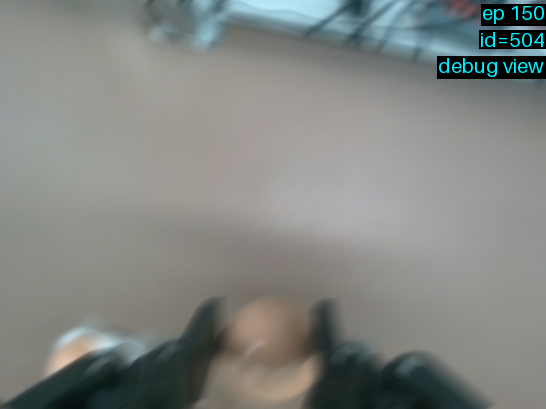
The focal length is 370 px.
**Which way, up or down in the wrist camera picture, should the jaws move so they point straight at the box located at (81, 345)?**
down

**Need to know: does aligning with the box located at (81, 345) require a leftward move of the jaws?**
yes

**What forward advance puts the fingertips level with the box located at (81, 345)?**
0.23 meters

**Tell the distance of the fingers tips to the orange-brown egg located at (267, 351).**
0.02 meters

